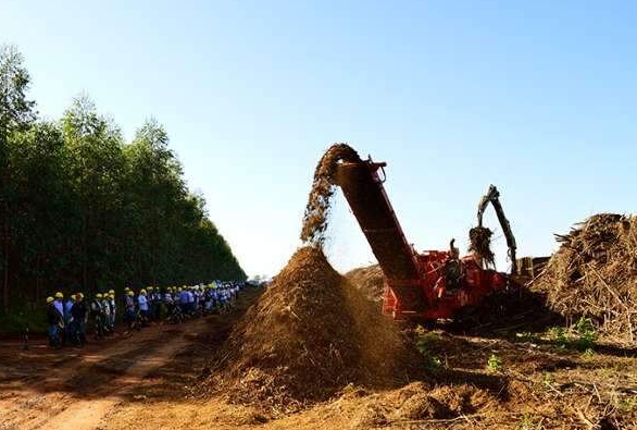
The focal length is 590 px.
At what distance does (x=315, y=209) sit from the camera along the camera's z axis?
13.7 m

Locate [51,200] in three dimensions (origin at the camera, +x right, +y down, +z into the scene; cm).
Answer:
(-1234, -65, 2699)

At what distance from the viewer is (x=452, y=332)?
18.6m

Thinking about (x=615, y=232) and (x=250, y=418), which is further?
(x=615, y=232)

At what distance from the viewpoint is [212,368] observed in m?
12.1

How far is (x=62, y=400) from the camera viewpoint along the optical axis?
10863 mm

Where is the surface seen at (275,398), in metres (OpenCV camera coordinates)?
(-0.71, 3.02, 9.67)

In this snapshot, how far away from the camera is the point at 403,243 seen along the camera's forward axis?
629 inches

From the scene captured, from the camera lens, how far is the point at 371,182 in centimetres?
1398

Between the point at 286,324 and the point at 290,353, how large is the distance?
740 mm

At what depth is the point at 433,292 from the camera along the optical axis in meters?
17.5

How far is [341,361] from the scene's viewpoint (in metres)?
10.6

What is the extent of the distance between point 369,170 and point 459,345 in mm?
5195

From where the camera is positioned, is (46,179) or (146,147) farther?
(146,147)

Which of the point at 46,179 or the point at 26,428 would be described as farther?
the point at 46,179

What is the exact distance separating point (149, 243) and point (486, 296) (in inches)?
1314

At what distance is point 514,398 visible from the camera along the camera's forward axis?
865 cm

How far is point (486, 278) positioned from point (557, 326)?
269 cm

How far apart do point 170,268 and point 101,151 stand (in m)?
19.8

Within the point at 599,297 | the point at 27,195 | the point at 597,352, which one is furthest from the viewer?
the point at 27,195

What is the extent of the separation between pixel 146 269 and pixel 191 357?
30.9 m

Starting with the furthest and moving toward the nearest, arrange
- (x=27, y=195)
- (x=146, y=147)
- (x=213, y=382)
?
(x=146, y=147), (x=27, y=195), (x=213, y=382)

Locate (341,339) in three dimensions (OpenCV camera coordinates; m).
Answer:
(0.44, 2.34, 11.11)
